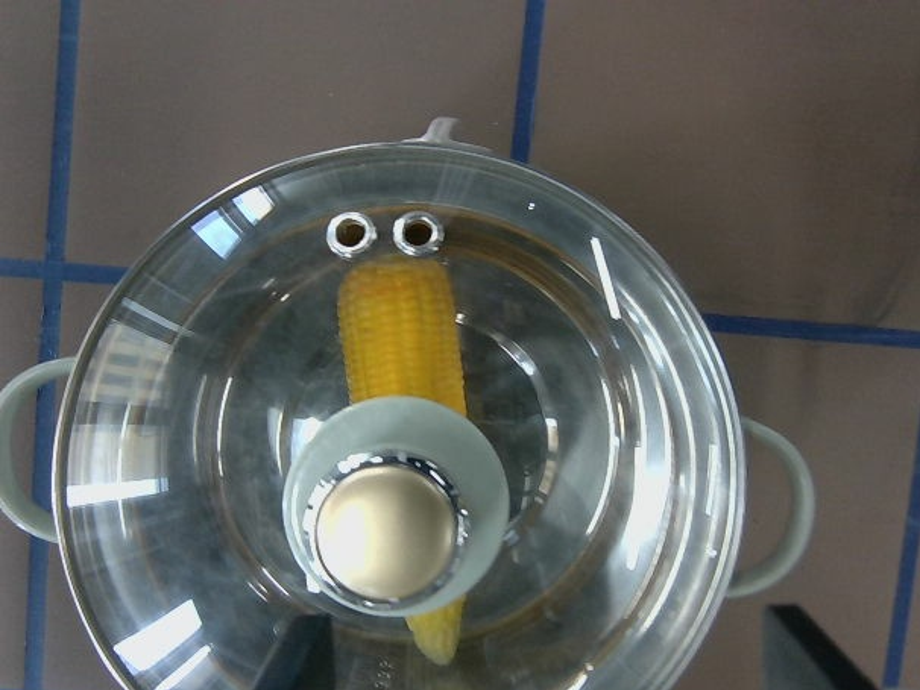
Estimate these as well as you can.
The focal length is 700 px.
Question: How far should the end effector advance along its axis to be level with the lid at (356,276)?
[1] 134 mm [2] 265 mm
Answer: 1

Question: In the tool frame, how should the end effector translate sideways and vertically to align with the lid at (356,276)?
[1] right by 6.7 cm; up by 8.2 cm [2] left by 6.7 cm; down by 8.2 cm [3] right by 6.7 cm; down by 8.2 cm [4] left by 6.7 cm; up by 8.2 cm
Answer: 4

